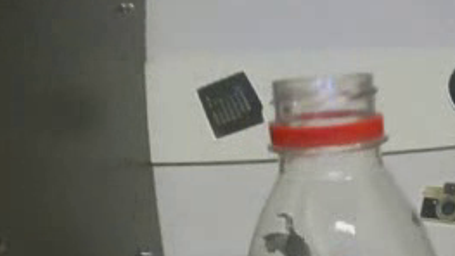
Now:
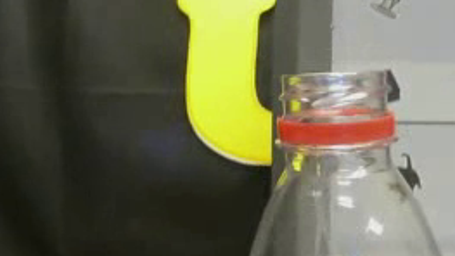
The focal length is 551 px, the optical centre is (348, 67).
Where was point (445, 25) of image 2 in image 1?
out of view
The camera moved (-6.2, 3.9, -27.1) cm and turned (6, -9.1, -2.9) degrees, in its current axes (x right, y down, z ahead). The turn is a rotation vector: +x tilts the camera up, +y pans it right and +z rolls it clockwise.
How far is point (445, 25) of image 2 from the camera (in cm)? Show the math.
Same point in image 1: out of view, so can't triangulate
Depth ≈ 66.4 cm
